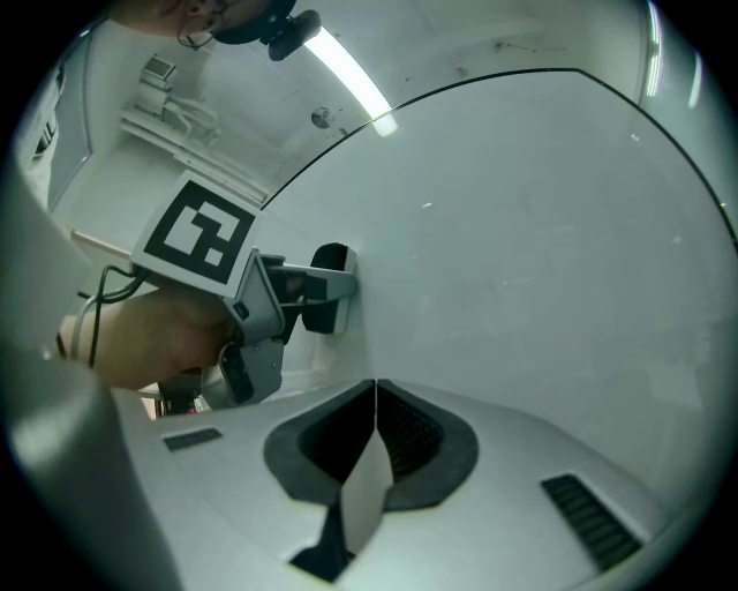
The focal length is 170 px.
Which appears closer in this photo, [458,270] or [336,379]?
[458,270]

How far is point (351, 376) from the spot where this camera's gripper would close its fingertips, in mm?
85

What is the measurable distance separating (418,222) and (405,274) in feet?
0.209

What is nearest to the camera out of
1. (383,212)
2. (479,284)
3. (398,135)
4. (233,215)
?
(233,215)

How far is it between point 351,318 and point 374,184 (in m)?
0.208

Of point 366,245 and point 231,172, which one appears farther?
point 231,172

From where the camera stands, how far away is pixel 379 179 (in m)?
0.243

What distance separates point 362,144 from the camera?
31.1cm

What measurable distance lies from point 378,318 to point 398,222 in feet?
0.384

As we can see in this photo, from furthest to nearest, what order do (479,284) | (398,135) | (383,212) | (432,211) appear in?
(398,135) > (383,212) > (432,211) > (479,284)

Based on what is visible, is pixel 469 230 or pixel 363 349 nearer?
pixel 469 230

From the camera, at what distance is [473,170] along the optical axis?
0.532 feet

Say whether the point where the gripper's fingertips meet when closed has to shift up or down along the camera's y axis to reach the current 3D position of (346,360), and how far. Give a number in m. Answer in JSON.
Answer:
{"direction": "down", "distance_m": 0.023}

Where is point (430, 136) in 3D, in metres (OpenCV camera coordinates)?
(0.092, -0.248, 0.211)

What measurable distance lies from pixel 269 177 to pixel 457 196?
2.933 metres

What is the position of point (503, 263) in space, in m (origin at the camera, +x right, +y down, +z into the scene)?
(0.113, -0.026, 0.128)

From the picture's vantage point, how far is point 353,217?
9.87 inches

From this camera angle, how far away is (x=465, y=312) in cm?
13.8

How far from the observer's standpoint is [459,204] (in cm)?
16.3

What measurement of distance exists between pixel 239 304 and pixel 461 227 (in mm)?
196

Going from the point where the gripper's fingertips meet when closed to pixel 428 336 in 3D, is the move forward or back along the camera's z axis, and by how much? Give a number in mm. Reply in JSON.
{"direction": "forward", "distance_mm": 43}

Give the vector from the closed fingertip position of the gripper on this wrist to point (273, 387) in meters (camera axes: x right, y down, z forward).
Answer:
(-0.073, 0.023, 0.015)

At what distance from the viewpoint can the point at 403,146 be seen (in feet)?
0.783

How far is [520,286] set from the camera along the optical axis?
117 mm

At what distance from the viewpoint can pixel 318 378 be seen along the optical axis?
0.207 metres

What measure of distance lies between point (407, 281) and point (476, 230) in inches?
3.35

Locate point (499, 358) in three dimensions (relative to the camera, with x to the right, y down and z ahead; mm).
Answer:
(99, 50, 113)
